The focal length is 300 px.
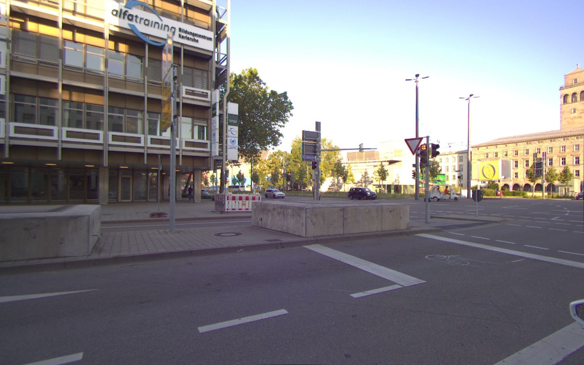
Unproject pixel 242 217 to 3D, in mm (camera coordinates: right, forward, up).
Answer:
(-2591, 15081, -1587)

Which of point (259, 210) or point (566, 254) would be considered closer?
point (566, 254)

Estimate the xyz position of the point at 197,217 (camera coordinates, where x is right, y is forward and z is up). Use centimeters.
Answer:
(-488, 1508, -159)

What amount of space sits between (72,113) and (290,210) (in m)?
25.7

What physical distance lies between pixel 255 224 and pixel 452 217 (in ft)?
30.2

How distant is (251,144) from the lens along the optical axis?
47.8 m

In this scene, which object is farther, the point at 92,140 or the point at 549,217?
the point at 92,140

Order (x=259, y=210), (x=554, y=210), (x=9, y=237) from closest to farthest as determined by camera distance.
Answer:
1. (x=9, y=237)
2. (x=259, y=210)
3. (x=554, y=210)

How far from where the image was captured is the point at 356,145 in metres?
30.9

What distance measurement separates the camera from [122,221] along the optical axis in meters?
12.9

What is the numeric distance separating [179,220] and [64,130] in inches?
526

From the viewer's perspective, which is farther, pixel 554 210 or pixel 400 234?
pixel 554 210

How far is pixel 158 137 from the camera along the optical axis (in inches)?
931

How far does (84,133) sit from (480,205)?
2863 centimetres

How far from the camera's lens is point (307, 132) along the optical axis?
28.0m

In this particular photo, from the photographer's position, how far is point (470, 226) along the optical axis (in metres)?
10.6

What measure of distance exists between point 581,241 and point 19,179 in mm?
44730

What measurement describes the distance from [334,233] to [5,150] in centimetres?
2113

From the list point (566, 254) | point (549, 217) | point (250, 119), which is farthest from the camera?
point (250, 119)

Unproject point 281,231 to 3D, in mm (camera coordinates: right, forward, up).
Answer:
(-348, 8449, -1281)

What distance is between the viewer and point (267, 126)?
35.5 m

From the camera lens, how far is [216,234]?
7994 mm

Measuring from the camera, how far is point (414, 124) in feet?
120
